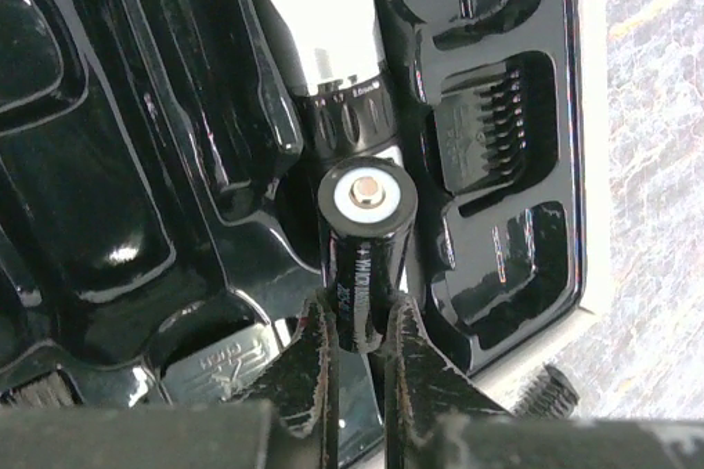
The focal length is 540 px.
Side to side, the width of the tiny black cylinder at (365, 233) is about 17mm.
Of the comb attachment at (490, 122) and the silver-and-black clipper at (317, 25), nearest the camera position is the silver-and-black clipper.
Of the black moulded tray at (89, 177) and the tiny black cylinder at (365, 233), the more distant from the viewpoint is the black moulded tray.
